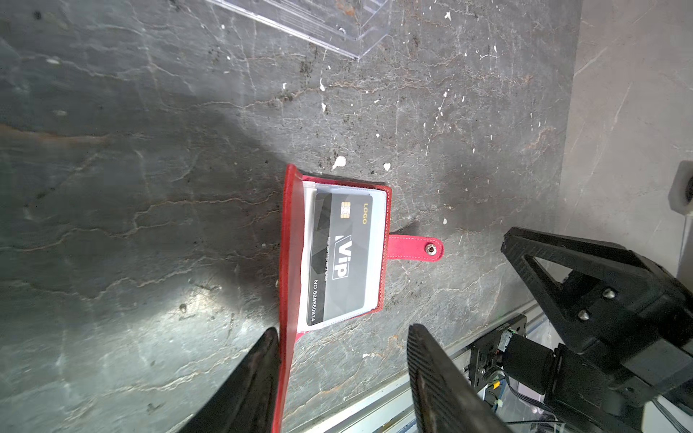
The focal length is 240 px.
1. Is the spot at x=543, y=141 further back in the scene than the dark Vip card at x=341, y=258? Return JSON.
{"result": true}
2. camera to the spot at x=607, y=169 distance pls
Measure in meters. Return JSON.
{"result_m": 0.539}
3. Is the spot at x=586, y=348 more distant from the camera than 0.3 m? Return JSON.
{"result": false}
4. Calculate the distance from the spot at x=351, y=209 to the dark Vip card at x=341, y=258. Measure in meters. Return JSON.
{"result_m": 0.036}
